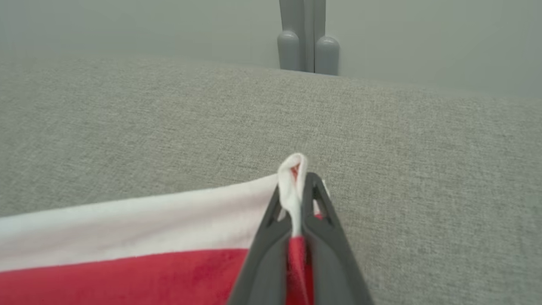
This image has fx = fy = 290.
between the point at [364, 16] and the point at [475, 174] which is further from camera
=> The point at [364, 16].
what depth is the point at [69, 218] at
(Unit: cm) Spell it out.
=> Fourteen centimetres.
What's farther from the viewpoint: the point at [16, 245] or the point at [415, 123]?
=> The point at [415, 123].
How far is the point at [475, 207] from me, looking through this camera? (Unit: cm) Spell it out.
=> Thirteen centimetres.
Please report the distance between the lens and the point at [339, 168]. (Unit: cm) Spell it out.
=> Fifteen centimetres.
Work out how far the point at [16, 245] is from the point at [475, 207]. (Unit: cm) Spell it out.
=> Twenty-one centimetres.
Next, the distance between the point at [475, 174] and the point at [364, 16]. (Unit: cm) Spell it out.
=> Thirty-six centimetres.
